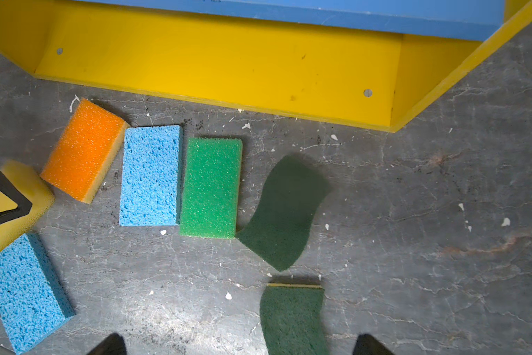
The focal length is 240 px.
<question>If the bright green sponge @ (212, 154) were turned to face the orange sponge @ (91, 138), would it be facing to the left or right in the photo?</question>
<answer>left</answer>
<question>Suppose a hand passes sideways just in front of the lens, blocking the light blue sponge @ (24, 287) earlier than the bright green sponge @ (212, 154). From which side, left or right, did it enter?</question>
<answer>left</answer>
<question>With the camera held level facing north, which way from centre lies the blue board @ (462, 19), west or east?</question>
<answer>east</answer>
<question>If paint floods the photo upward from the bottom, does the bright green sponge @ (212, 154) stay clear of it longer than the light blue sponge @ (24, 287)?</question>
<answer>yes</answer>
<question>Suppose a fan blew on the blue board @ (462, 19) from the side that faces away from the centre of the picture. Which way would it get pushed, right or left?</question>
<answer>left</answer>
